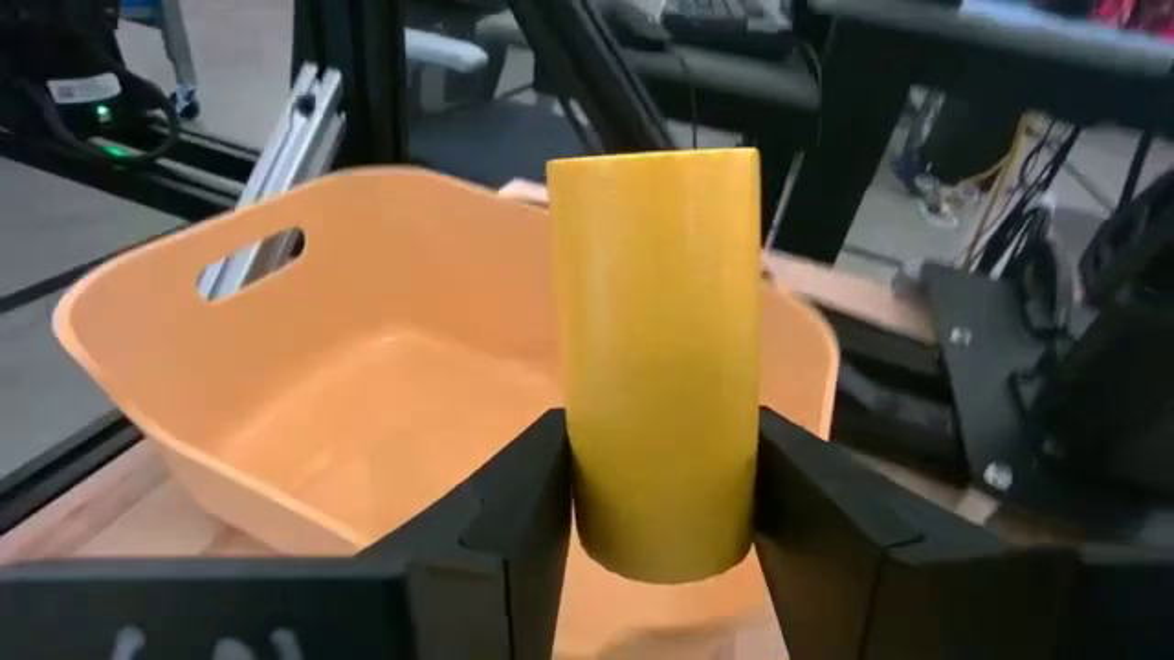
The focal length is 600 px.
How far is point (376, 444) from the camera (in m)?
0.228
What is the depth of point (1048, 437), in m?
0.249
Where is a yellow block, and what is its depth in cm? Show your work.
Location: (657, 349)
Opposite edges: (652, 153), (674, 583)
Apparent size = sqrt((674 - 652)^2 + (583 - 153)^2) = 431 px
True size: about 6.1 cm
Distance from the camera = focal length * true size / apparent size = 600 * 6.1 / 431 = 8.5 cm
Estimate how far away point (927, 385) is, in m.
0.288
